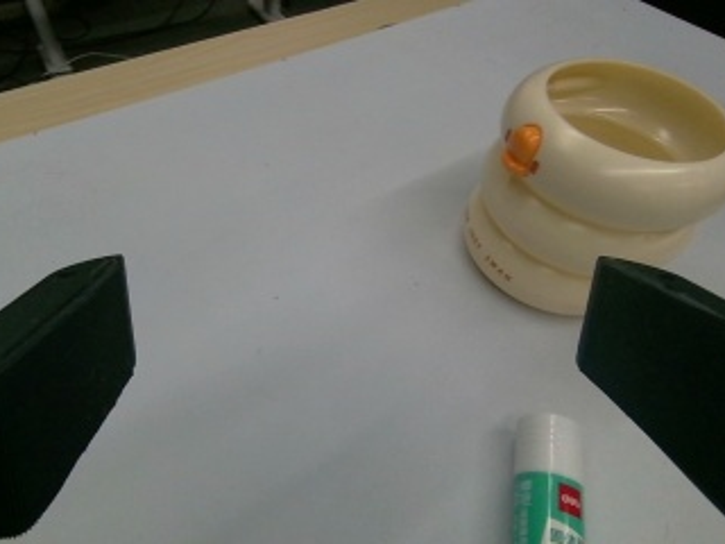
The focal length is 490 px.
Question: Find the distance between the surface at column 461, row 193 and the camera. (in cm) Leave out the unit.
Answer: 32.6

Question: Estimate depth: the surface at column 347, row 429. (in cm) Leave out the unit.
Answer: 22.1

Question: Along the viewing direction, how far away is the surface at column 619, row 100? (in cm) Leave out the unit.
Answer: 26.1

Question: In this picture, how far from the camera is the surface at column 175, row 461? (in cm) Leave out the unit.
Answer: 20.3

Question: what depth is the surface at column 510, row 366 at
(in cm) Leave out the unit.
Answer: 25.2

